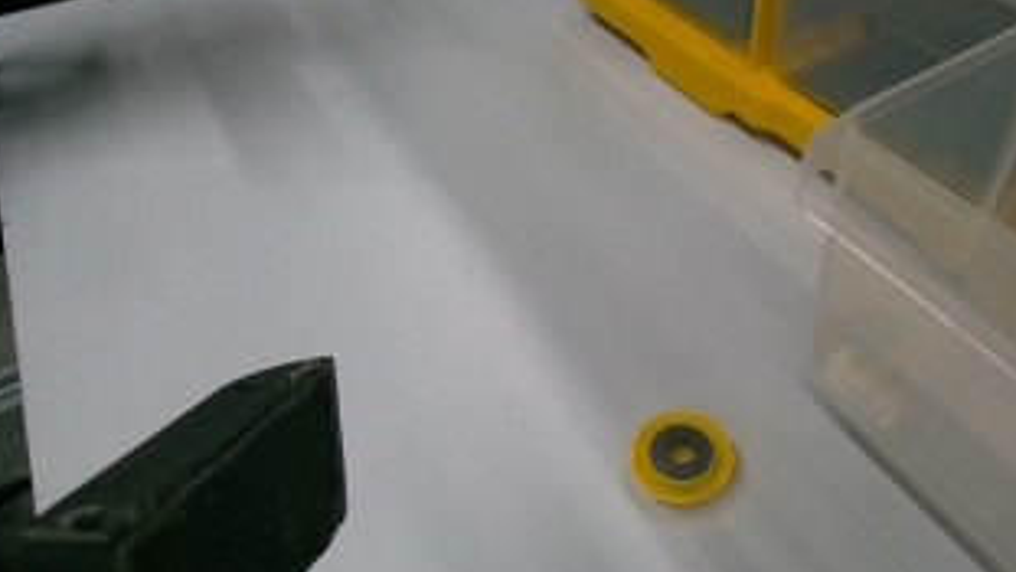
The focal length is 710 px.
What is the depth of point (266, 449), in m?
0.073
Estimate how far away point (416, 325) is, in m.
0.243
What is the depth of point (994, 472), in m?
0.143
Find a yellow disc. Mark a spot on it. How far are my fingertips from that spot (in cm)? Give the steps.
Where the fingertips would meet: at (672, 368), depth ≈ 11.2 cm
Yellow disc: at (681, 446), depth ≈ 20.5 cm
Forward = object depth - fingertip depth = 20.5 - 11.2 = 9.3 cm
Right of the fingertips ≈ 1.0 cm
Down from the fingertips ≈ 2.8 cm
Total distance = sqrt(forward^2 + right^2 + down^2) = sqrt(9.3^2 + 1.0^2 + 2.8^2) = 9.8 cm
